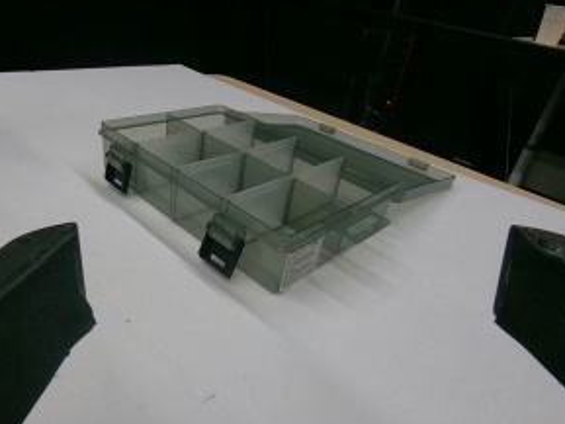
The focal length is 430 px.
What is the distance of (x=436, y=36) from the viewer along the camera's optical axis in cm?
119.5

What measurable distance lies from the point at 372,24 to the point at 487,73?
54.0 cm

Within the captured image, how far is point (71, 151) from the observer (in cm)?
36.5

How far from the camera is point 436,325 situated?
248 millimetres

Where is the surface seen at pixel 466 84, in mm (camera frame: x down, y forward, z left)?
(-474, 1630, -682)

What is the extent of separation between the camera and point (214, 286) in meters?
0.244

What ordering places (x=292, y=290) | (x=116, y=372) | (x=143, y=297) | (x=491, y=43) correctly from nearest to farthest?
(x=116, y=372)
(x=143, y=297)
(x=292, y=290)
(x=491, y=43)

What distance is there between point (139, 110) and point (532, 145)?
137.3 centimetres

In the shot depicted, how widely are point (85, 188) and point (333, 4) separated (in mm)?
1209

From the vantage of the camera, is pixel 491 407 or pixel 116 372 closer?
pixel 116 372

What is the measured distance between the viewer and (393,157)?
1.517 ft

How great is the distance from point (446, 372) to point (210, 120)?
295 millimetres

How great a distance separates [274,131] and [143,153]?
13.1cm

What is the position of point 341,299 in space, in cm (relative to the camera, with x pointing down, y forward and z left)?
(5.2, 25.4, -3.4)

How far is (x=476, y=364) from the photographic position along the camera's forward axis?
227mm

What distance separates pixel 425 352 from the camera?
0.228 m

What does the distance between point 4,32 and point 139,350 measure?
2.489 ft

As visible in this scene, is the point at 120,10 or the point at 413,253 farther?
the point at 120,10

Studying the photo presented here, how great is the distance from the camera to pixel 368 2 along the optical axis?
4.877 ft

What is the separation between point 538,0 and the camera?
1.357 metres

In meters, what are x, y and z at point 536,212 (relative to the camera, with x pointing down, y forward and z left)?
(0.000, 0.414, -0.237)

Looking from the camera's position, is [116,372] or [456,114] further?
[456,114]

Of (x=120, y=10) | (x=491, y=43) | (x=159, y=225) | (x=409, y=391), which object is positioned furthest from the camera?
(x=491, y=43)
